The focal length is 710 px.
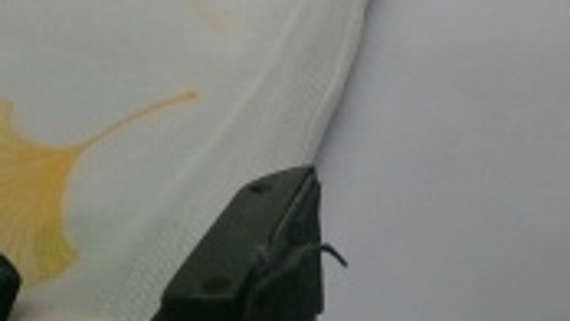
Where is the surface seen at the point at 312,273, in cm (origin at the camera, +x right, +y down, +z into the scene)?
(0.4, 1.4, 8.8)

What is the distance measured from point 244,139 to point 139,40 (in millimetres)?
48

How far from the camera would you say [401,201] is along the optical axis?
14.8 centimetres

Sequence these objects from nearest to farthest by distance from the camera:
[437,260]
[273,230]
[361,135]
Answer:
[273,230] → [437,260] → [361,135]

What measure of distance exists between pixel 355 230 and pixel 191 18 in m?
0.081

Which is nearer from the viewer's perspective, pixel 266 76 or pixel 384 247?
pixel 384 247

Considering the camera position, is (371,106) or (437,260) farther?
(371,106)

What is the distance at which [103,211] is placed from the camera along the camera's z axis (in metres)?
0.168

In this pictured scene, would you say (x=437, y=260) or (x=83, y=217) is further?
(x=83, y=217)

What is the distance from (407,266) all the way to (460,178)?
0.075 feet

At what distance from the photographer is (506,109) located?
0.154 metres

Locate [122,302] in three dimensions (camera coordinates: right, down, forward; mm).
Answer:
(-31, 29, 153)

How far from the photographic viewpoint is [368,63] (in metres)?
0.172

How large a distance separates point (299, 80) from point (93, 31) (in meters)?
0.063

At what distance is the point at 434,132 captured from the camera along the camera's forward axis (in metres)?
0.156

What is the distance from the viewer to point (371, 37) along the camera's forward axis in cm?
17.7

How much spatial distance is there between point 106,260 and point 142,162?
0.97 inches

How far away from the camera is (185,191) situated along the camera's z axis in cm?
16.5

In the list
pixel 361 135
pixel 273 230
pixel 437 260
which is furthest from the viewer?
pixel 361 135

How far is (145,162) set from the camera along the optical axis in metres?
0.173

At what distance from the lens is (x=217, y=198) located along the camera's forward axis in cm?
16.1

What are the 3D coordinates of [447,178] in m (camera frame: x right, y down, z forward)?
(0.034, 0.004, 0.148)

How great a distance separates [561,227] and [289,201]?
0.071 metres
